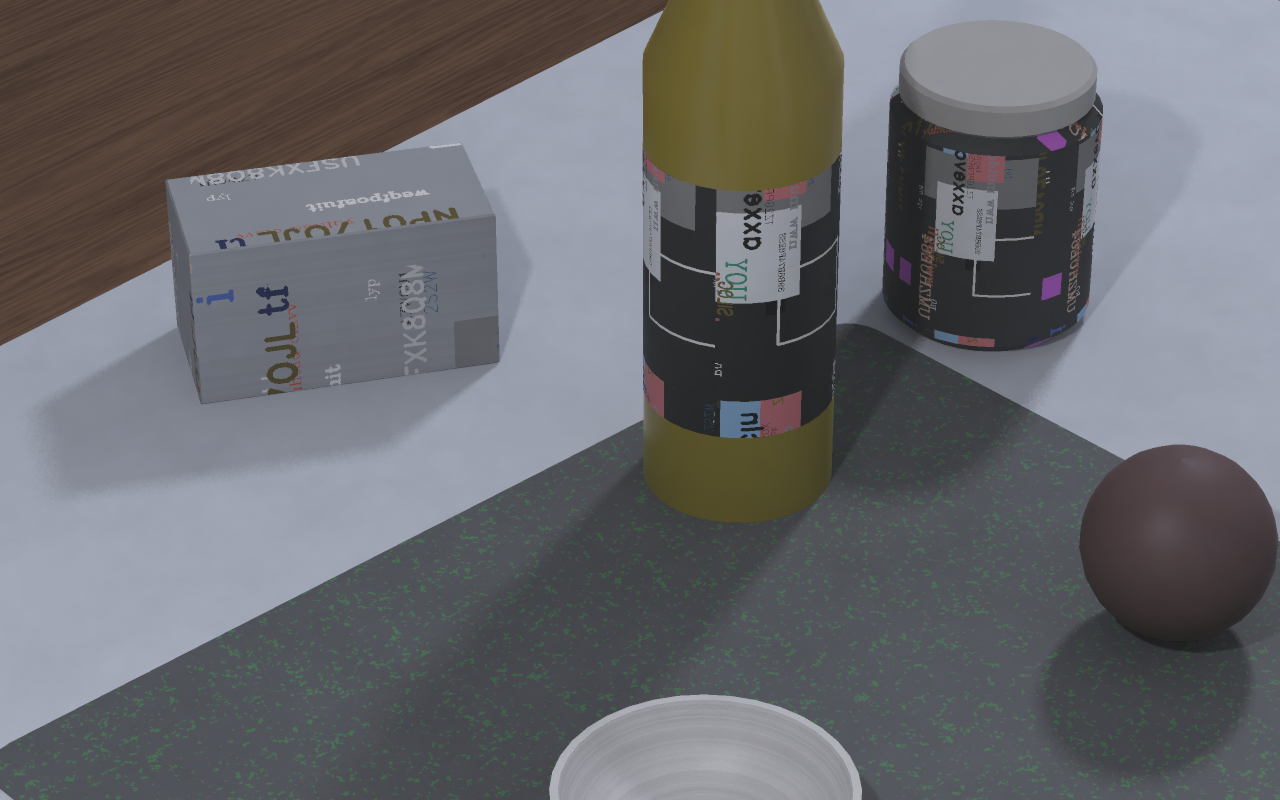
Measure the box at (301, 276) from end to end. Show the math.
Actual size ~ 13.5 cm
Edges: (175, 293), (496, 252)
Size in pixels = sqrt((496 - 175)**2 + (293 - 252)**2) = 324 px
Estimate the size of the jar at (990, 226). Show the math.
Actual size ~ 14.0 cm
Edges: (986, 350), (999, 20)
Size in pixels = sqrt((999 - 986)**2 + (350 - 20)**2) = 330 px
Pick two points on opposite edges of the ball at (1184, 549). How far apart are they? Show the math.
Actual size ~ 7.3 cm
Edges: (1108, 473), (1248, 613)
Size in pixels = sqrt((1248 - 1108)**2 + (613 - 473)**2) = 198 px
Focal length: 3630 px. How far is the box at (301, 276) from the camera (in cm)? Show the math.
Depth = focal length * actual size / size in pixels = 3630 * 13.5 / 324 = 151.2 cm
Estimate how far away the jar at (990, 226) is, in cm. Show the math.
Depth = focal length * actual size / size in pixels = 3630 * 14.0 / 330 = 154.0 cm
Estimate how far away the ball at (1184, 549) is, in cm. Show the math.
Depth = focal length * actual size / size in pixels = 3630 * 7.3 / 198 = 133.8 cm
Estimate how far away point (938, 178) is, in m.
1.500
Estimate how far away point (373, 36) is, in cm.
321.4
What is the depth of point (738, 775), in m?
1.286
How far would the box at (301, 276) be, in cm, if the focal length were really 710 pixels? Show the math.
Depth = focal length * actual size / size in pixels = 710 * 13.5 / 324 = 29.6 cm
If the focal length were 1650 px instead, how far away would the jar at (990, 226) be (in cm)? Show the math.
Depth = focal length * actual size / size in pixels = 1650 * 14.0 / 330 = 70.0 cm
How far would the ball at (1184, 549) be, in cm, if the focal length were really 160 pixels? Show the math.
Depth = focal length * actual size / size in pixels = 160 * 7.3 / 198 = 5.9 cm
